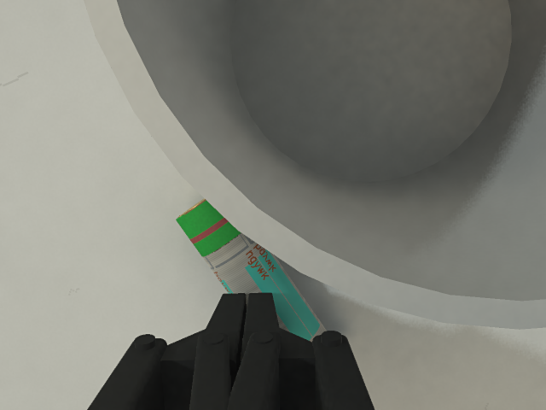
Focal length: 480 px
What is the depth gap between the gripper fingertips and the point at (468,134), along the approach direction only?
A: 16.5 cm
B: 8.1 cm
C: 2.0 cm
D: 4.0 cm
Answer: C
If we only count the gripper's forward direction, how far is the point at (434,409) from the fingertips?
A: 16.6 cm
B: 3.6 cm
C: 1.7 cm
D: 7.7 cm
Answer: C
on the wrist cam picture how far up or down is the point at (434,409) from where the fingers aim
A: 4.0 cm up
B: 4.0 cm down
Answer: B
How far do the fingertips need to slide left or right to match up with the point at (434,409)?
A: 6.2 cm to the right
B: 6.2 cm to the left
Answer: A
Determine the left-right offset of the point at (468,134) from the fingertips.
A: 6.6 cm to the left
B: 6.6 cm to the right
Answer: B
How far should the fingers shift up or down, in the wrist frame, to be in line with the point at (11,387)?
A: 3.6 cm down
B: 3.6 cm up
Answer: A
